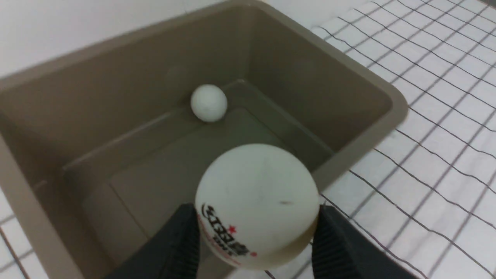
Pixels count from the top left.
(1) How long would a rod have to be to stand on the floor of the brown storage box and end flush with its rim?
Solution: 9.5 centimeters.
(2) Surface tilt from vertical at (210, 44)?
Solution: 9 deg.
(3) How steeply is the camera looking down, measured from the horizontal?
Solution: 48 deg.
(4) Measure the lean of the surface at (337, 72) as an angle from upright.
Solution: 8 deg.
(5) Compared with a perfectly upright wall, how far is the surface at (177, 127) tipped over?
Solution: 89 deg.
